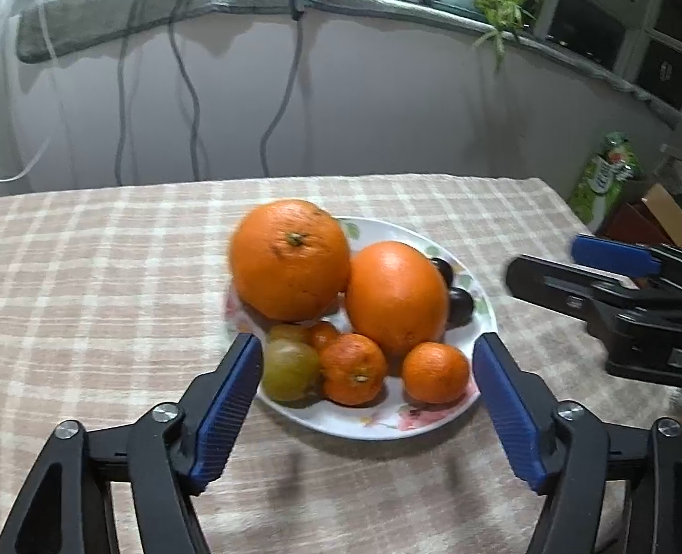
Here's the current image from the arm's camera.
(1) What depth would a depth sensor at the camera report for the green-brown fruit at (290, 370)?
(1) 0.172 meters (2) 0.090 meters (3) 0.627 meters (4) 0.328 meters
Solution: 1
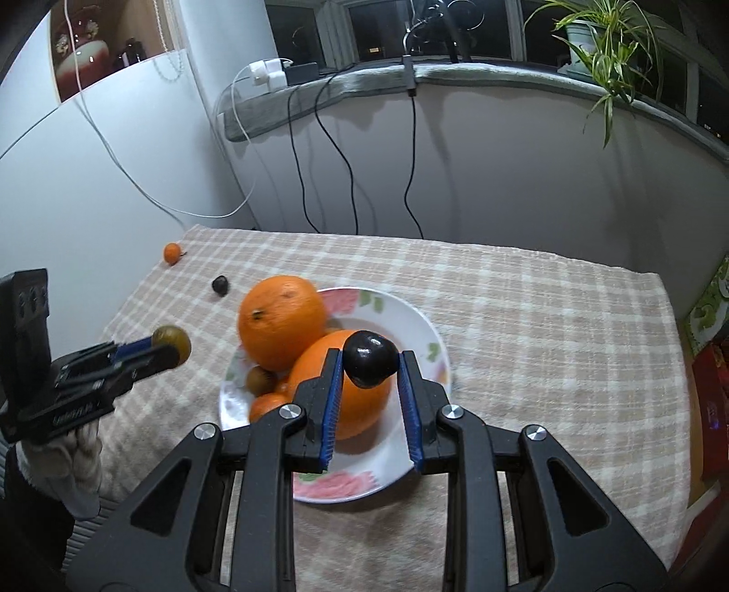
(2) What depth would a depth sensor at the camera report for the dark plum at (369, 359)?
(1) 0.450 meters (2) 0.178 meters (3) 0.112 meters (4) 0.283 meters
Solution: 3
